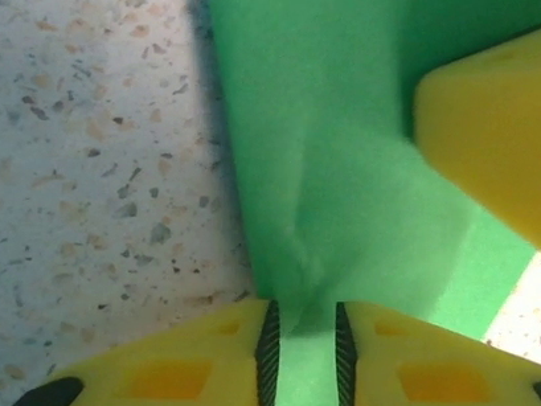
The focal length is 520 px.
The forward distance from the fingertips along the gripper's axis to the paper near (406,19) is 0.025 meters.
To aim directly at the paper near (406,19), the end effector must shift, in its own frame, up.
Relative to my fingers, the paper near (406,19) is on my right.
